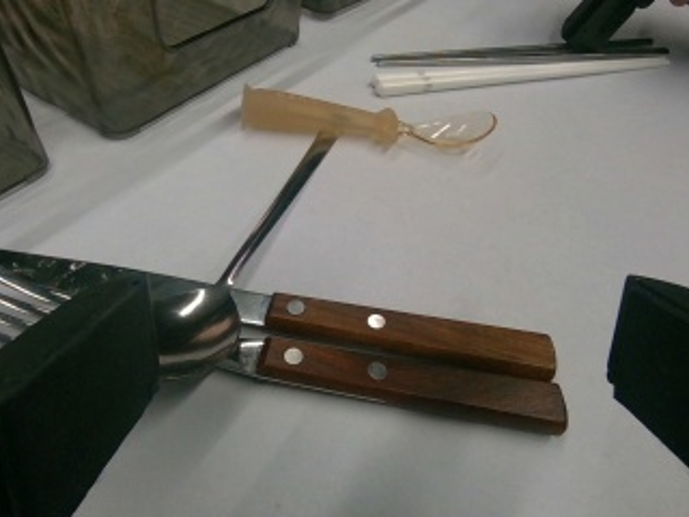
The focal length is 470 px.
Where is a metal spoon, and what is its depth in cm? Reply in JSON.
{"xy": [194, 324], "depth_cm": 13.5}
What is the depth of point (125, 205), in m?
0.194
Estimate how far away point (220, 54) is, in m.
0.245
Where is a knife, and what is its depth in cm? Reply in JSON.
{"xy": [401, 334], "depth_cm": 15.5}
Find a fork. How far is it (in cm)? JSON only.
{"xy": [13, 304], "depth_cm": 15.3}
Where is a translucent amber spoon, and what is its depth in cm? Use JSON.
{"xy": [358, 115], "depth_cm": 23.9}
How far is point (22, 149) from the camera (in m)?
0.186
